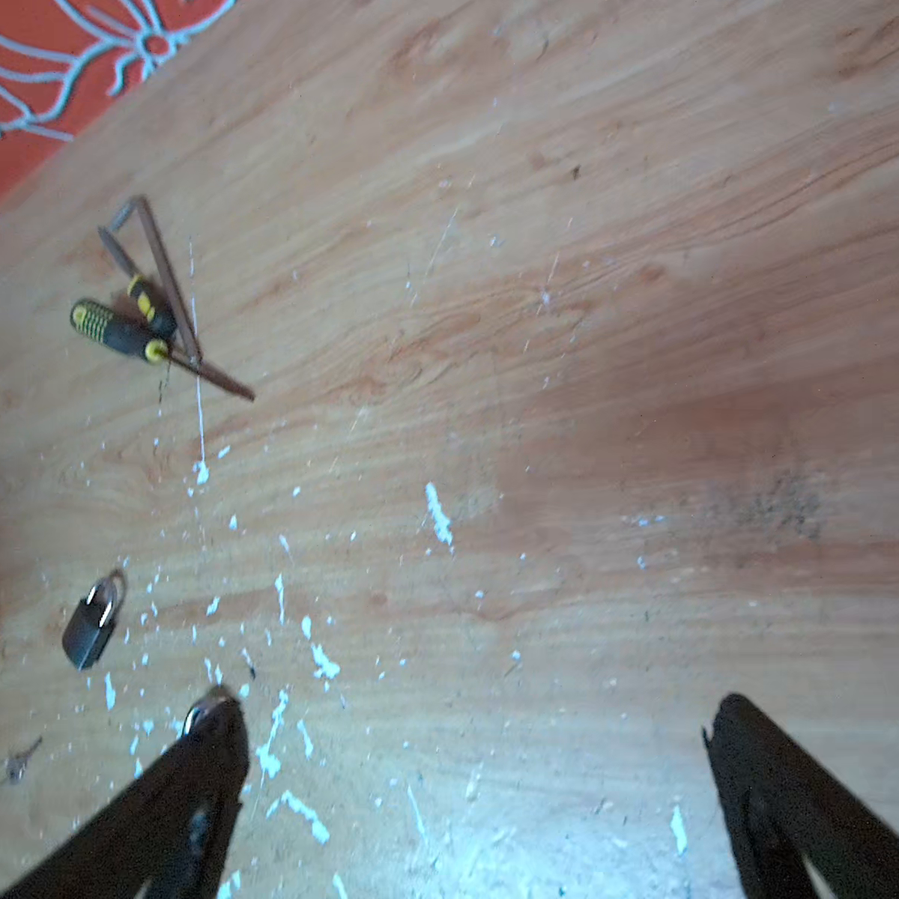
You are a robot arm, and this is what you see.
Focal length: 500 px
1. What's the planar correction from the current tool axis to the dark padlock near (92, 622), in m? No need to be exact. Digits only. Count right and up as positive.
-0.25, -0.16
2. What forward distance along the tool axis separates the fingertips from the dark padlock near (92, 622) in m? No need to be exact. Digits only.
0.18
